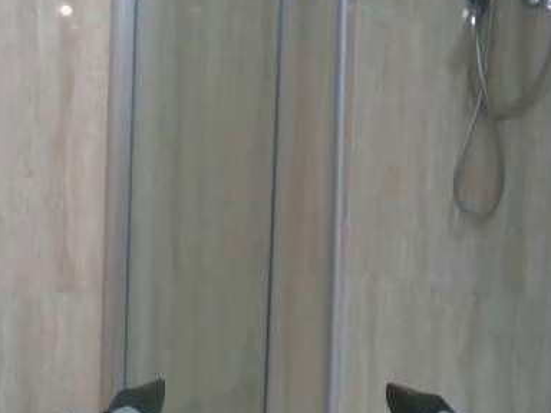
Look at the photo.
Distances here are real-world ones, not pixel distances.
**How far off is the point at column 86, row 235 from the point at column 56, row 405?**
Roughly 22.6 centimeters.

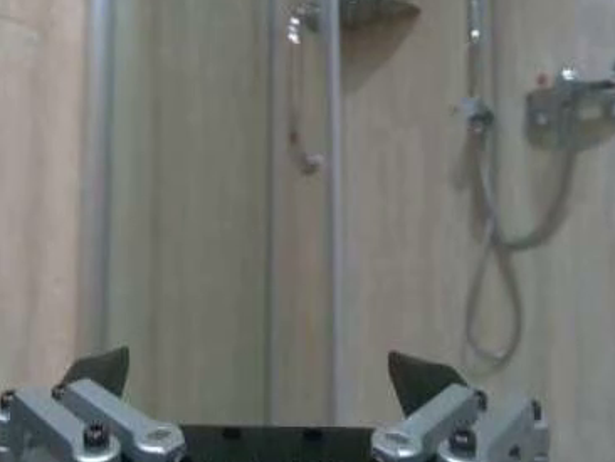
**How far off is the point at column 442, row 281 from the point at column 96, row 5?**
Roughly 93.7 centimeters.

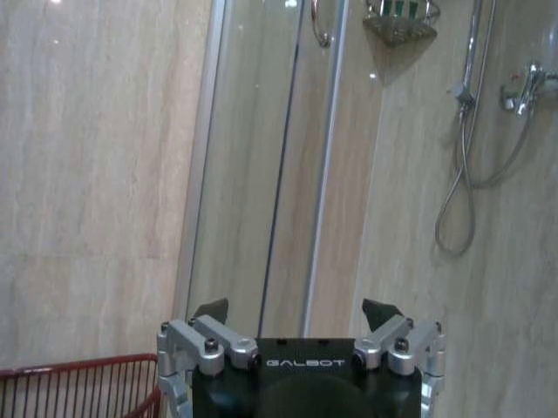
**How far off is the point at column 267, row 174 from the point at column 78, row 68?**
Roughly 47.3 centimeters.

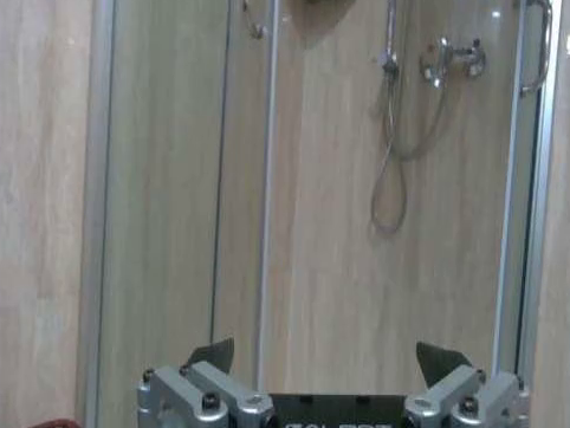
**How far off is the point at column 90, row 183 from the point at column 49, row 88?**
Roughly 16.1 centimeters.

